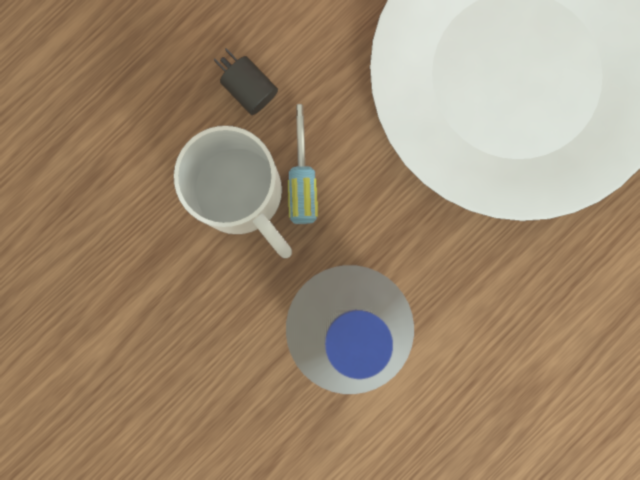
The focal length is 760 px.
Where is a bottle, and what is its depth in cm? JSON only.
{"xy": [352, 331], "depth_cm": 33.5}
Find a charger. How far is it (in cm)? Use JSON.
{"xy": [247, 83], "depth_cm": 62.1}
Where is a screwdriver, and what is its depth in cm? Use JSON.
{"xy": [302, 181], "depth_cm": 62.0}
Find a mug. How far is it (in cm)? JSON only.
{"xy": [230, 183], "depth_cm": 63.8}
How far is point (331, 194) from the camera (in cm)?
64.2
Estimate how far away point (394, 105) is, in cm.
62.9
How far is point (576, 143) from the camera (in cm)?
63.8
